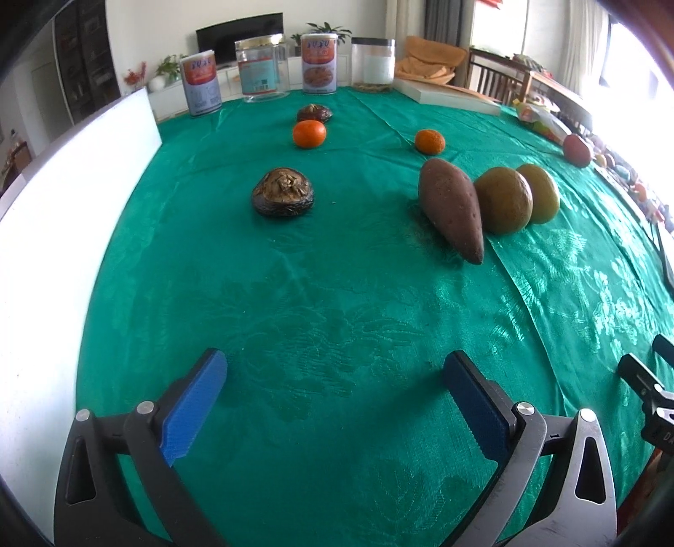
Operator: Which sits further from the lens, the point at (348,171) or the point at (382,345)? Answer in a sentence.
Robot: Out of the point at (382,345) and the point at (348,171), the one further from the camera is the point at (348,171).
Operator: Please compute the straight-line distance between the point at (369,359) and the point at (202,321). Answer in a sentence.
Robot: The straight-line distance between the point at (369,359) and the point at (202,321) is 87 mm.
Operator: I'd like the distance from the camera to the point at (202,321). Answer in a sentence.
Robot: Seen from the camera, the point at (202,321) lies at a depth of 123 mm.
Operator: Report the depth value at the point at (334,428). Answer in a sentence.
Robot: In this image, the depth of the point at (334,428) is roughly 95 mm.
